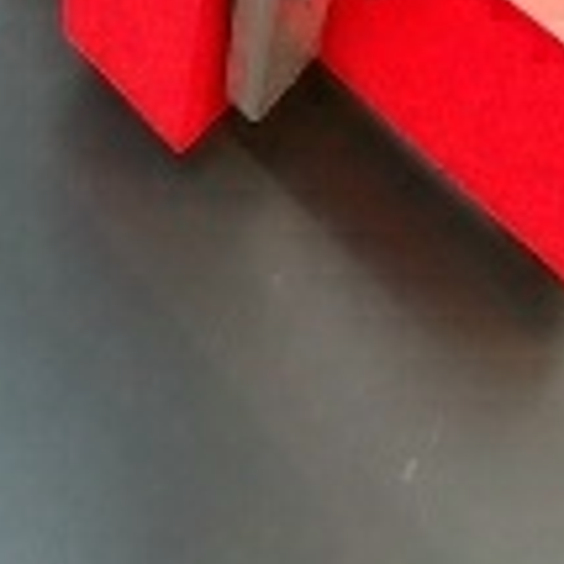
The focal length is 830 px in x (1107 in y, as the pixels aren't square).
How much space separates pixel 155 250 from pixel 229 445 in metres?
0.03

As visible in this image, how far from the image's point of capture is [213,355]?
0.444 feet

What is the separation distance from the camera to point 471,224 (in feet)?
0.52

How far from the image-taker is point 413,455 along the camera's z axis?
13.6cm

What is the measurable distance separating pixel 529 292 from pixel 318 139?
0.138 ft

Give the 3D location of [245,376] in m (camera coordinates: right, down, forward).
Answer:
(-0.006, 0.011, 0.135)

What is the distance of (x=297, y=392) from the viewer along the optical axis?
136 millimetres

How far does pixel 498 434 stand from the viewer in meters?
0.14

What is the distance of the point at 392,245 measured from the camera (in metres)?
0.15

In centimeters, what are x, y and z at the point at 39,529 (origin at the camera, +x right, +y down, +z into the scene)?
(-3.4, 2.7, 11.7)

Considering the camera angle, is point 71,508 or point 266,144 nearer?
point 71,508

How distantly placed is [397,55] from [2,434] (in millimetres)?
85

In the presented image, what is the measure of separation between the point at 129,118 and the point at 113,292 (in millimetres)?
29

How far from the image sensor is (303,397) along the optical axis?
0.446ft

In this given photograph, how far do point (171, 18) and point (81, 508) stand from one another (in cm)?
6.0

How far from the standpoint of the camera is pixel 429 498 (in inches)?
5.27

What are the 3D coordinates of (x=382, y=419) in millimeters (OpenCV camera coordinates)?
(15, 16, 138)

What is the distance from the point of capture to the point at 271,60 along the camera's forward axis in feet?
0.46

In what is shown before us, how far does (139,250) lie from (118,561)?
0.132 ft

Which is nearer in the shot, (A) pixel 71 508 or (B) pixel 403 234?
(A) pixel 71 508

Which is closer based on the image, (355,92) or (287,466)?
(287,466)
